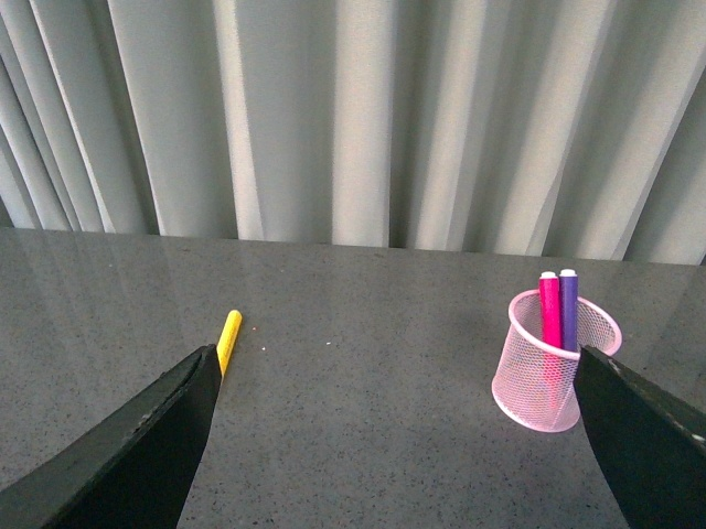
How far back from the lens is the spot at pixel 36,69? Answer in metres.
0.538 meters
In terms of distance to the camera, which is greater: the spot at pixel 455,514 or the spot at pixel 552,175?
the spot at pixel 552,175
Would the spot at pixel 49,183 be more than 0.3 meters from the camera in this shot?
yes
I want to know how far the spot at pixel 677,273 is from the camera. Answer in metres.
0.649 meters
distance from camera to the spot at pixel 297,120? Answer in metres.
0.595 meters
